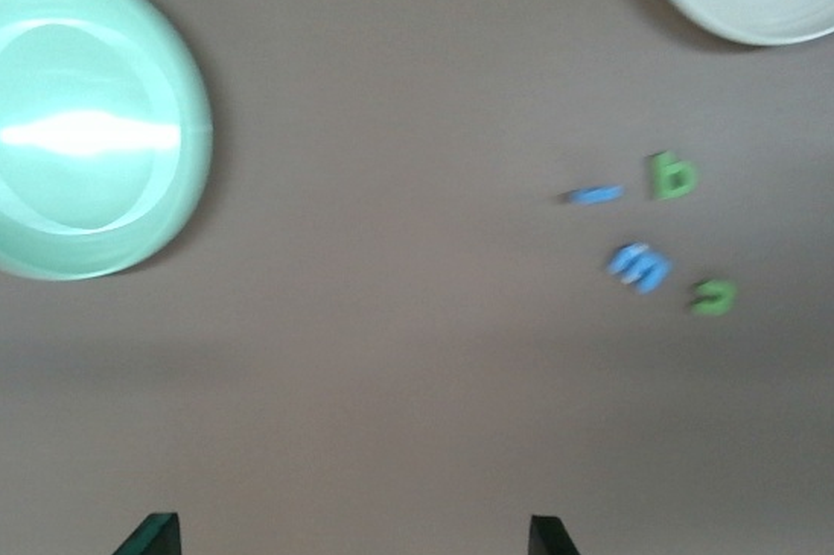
In the photo, the plate at (57, 114) is found to the left of the gripper.
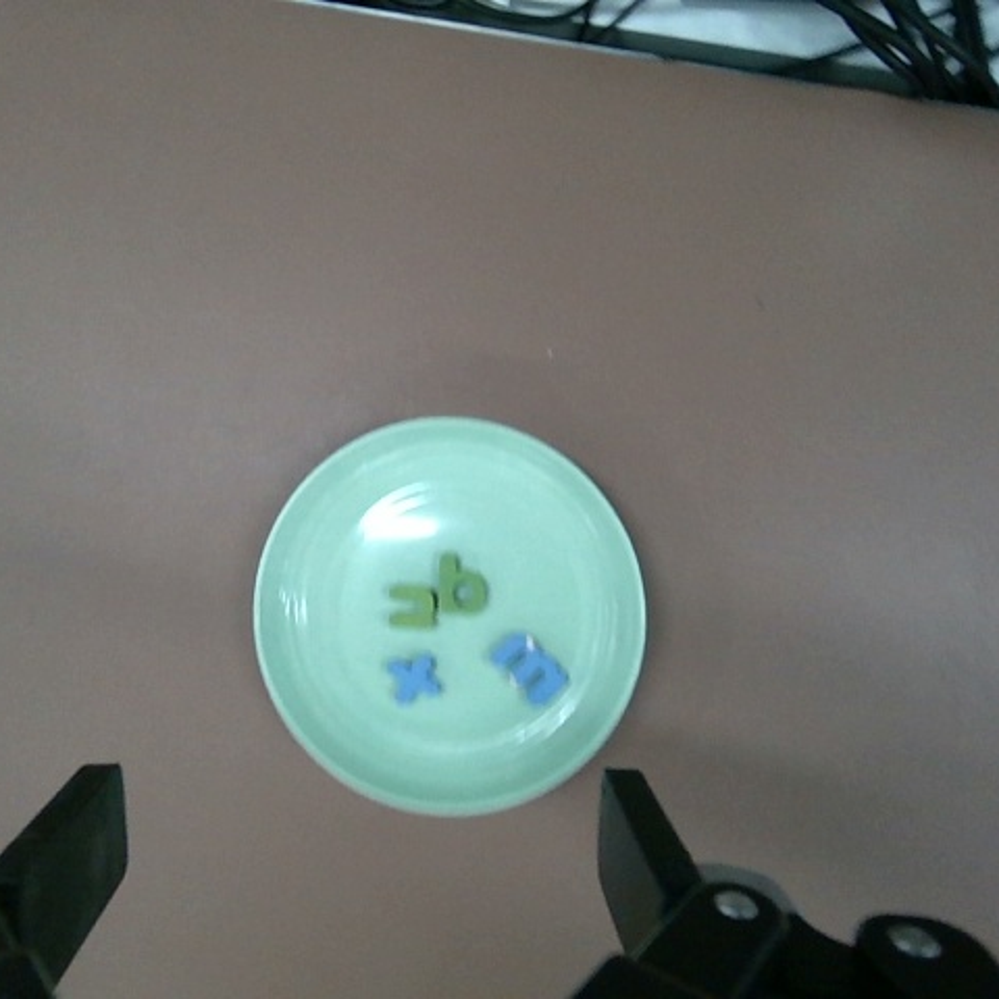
In the photo, the green plate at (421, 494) is found to the right of the gripper.
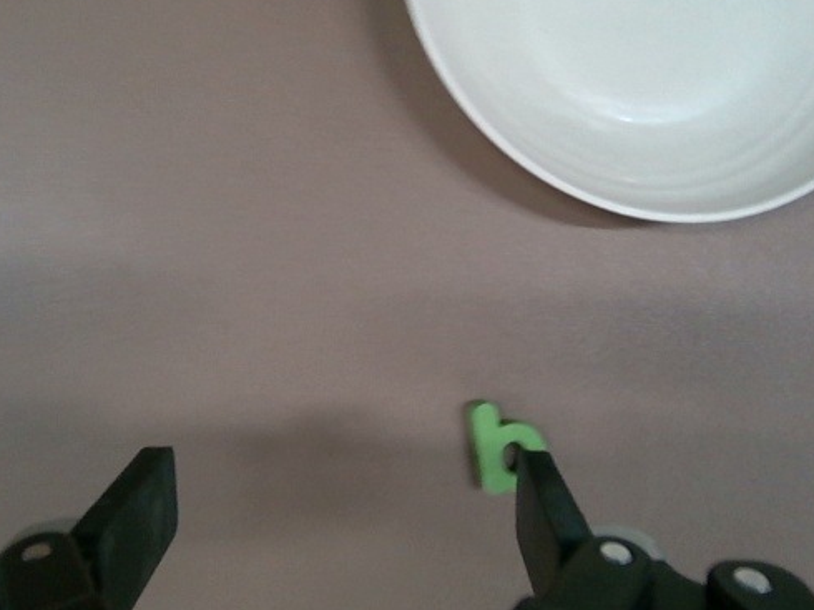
In the photo, the plate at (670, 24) is found to the right of the gripper.
